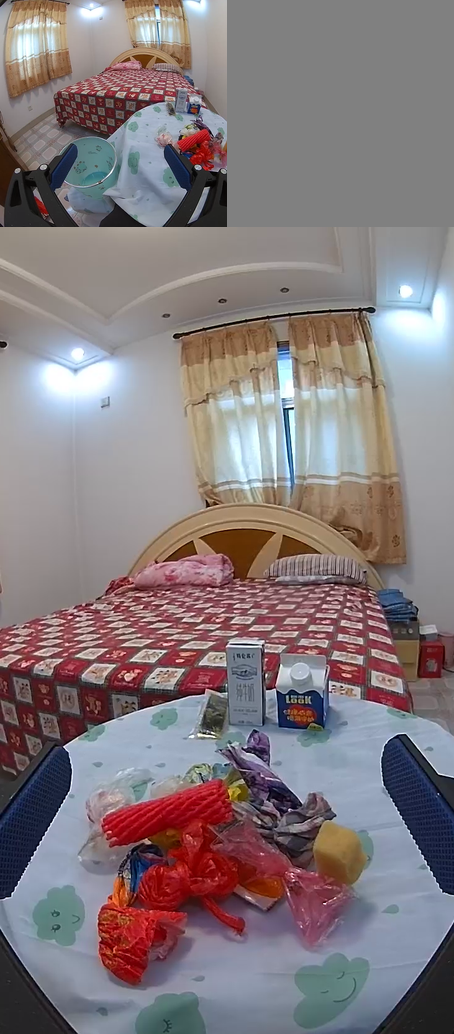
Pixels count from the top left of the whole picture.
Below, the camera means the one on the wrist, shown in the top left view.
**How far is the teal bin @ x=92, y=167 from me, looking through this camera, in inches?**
19.2 in

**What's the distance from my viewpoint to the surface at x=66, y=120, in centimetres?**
175.4 cm

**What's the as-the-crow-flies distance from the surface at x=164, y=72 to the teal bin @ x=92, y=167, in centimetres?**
203.5 cm

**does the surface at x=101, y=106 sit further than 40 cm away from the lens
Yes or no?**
Yes

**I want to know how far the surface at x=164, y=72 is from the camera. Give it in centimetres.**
183.3 cm

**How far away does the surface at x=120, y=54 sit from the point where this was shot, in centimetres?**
257.2 cm

